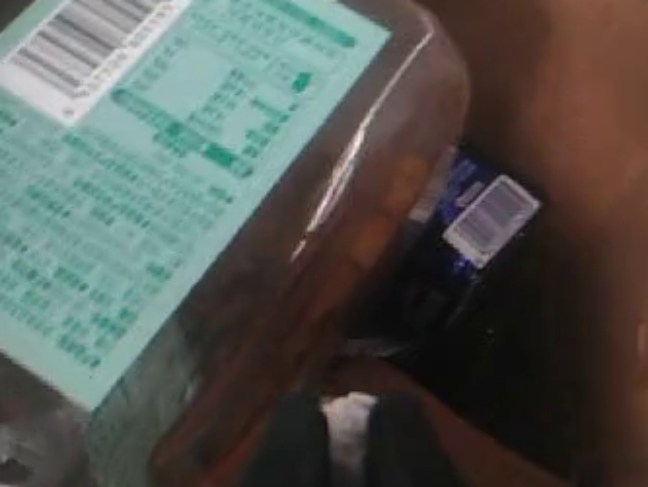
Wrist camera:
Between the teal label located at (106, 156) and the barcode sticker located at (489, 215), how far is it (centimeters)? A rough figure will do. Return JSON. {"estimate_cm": 12}
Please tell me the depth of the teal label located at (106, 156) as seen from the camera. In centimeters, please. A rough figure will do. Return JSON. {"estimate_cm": 14}
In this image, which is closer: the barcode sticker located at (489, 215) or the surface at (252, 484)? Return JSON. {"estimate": "surface at (252, 484)"}
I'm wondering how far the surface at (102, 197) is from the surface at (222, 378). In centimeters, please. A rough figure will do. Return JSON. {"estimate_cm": 4}
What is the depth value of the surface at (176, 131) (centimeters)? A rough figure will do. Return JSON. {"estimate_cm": 15}
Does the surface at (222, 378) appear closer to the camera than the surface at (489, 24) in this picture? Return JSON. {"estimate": true}
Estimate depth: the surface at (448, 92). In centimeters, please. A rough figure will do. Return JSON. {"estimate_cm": 17}
